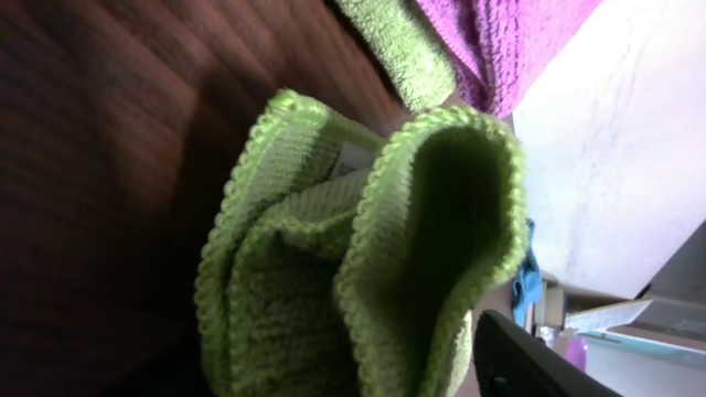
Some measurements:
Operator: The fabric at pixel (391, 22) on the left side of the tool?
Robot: No.
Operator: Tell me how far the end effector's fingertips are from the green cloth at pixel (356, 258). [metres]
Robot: About 0.033 metres.
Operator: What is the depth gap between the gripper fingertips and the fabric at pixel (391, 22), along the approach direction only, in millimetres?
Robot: 72 millimetres more.
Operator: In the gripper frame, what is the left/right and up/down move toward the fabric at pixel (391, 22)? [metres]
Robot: It's 0.013 metres to the right and 0.073 metres up.
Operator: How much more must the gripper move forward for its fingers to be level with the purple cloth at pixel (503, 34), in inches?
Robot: Looks like 2.4 inches.
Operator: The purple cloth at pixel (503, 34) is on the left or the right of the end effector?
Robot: For the purple cloth at pixel (503, 34), it's right.
